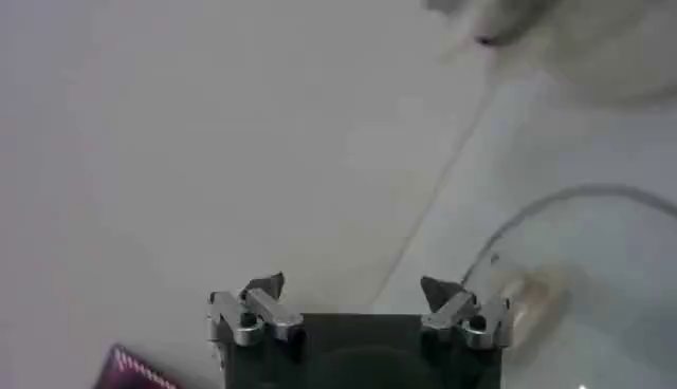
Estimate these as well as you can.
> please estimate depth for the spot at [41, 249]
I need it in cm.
67.4 centimetres
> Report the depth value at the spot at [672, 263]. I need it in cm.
24.4 centimetres
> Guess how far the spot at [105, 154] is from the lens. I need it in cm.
64.3 centimetres
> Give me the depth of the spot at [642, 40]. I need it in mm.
264 millimetres
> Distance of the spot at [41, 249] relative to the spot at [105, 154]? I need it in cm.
23.4 centimetres
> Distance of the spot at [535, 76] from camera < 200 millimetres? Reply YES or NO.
NO
